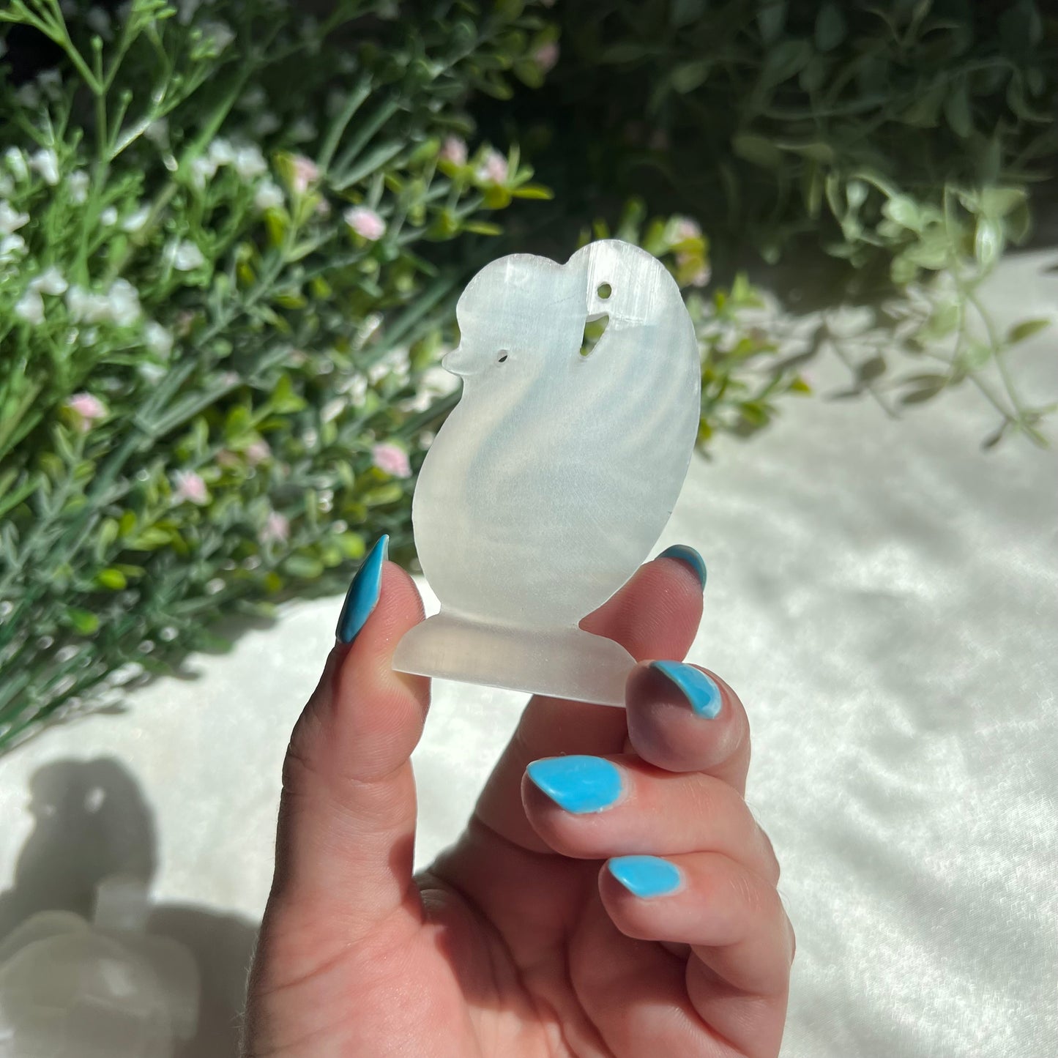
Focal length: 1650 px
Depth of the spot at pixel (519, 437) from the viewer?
9.9 in
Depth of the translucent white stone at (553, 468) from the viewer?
9.9 in
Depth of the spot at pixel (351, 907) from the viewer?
10.4 in
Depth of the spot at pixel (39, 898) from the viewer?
13.4 in
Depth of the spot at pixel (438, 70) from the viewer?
12.7 in
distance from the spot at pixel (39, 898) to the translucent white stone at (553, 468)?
6.4 in
